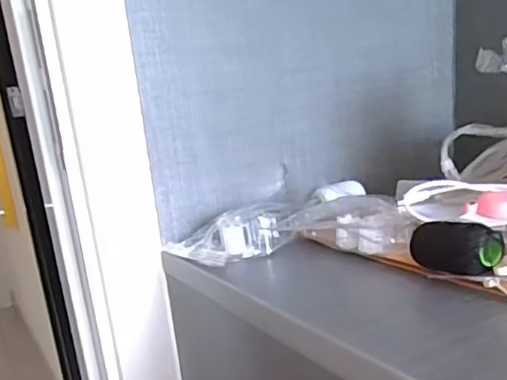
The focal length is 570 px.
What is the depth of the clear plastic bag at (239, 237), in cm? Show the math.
Endpoints: (164, 247), (297, 210)
Actual span ≈ 11.6 cm
Span in the image = sqrt((297 - 164)^2 + (247 - 210)^2) = 138 px
Distance = focal length * actual span / span in the image = 570 * 11.6 / 138 = 47.9 cm
